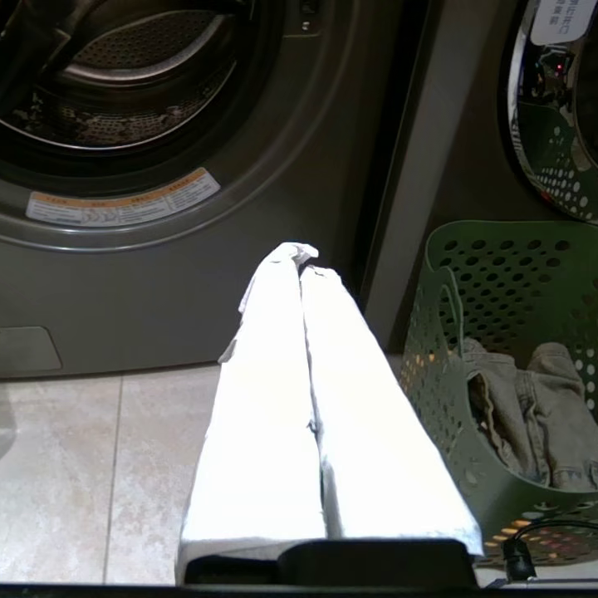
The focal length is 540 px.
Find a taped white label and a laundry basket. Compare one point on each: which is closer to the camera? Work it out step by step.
Taped white label: pixel (139, 208), depth ≈ 65.7 cm
Laundry basket: pixel (531, 283), depth ≈ 73.9 cm
Comparison: 65.7 < 73.9
Closer to the camera: taped white label
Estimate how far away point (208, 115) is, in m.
0.60
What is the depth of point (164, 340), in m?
0.81
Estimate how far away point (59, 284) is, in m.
0.70
